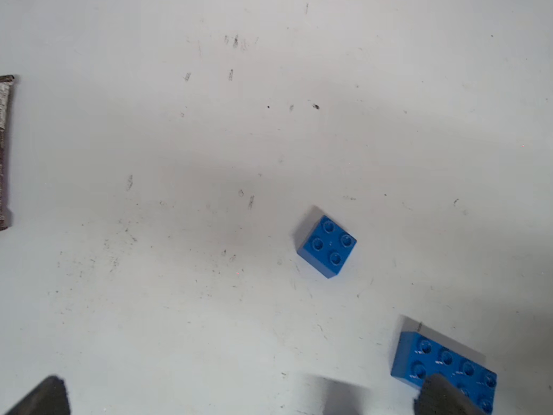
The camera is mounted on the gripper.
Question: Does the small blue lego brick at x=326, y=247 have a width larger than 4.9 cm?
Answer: no

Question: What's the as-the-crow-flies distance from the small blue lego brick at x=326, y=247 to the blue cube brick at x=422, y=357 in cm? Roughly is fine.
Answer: approx. 9 cm

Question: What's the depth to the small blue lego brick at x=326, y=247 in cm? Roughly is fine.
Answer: approx. 27 cm

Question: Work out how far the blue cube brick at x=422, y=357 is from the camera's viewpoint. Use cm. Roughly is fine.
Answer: approx. 25 cm

